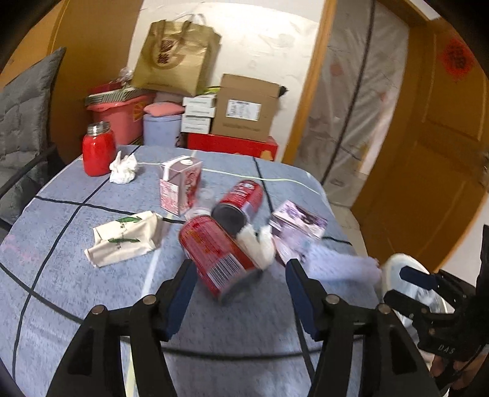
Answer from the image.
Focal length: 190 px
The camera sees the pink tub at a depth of 0.560 m.
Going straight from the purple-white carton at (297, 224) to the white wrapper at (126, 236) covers 0.202 m.
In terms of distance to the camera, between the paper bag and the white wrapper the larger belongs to the paper bag.
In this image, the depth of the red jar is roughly 0.269 m.
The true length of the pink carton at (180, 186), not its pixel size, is 0.083 m.
